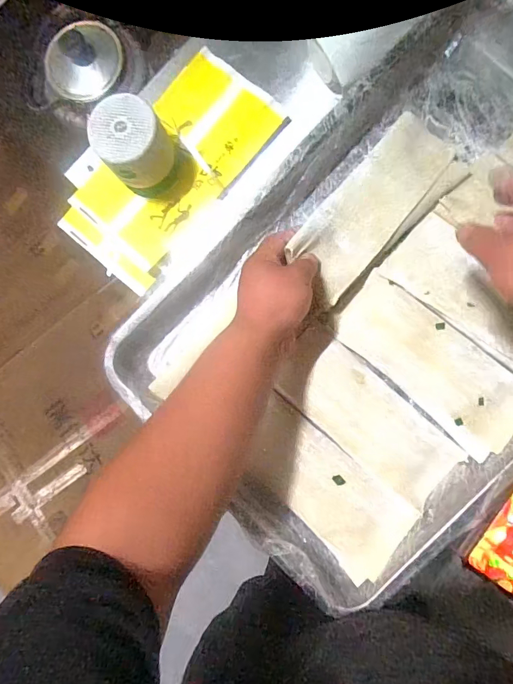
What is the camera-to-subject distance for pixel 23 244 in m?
1.418

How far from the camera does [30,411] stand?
1.441 metres

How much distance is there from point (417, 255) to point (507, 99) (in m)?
0.210

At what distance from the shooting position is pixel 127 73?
2.183ft

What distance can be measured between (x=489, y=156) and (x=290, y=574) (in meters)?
0.501

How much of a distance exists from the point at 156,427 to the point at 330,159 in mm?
354

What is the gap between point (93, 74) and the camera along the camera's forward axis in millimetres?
641

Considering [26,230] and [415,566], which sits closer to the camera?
[415,566]

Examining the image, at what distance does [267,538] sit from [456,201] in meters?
0.418

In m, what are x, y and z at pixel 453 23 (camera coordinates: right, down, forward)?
(0.214, -0.346, 0.441)

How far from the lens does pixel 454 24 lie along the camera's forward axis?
1.452 ft

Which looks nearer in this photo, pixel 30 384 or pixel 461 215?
pixel 461 215

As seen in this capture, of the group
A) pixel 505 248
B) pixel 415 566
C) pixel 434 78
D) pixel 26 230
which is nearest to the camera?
pixel 505 248

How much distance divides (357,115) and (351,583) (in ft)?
1.662

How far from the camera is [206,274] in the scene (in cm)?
46.1

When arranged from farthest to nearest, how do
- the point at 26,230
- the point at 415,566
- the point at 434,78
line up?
the point at 26,230 > the point at 434,78 > the point at 415,566

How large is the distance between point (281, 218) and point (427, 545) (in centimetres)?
38.2

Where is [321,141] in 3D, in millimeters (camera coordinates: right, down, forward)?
(71, -217, 441)

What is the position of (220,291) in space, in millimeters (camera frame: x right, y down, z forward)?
(-43, -61, 488)

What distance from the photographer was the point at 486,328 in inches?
17.20

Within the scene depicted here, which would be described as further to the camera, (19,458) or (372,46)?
(19,458)

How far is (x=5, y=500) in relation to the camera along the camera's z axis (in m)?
1.326

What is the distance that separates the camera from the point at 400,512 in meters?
0.437
